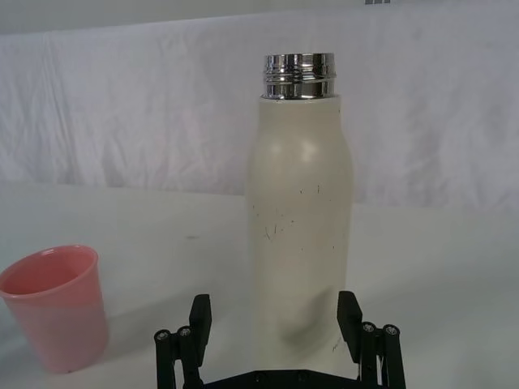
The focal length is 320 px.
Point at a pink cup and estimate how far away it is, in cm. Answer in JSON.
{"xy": [53, 328], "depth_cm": 23.1}
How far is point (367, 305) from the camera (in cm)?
31.9
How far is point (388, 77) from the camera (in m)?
0.52
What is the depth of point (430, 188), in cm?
57.6
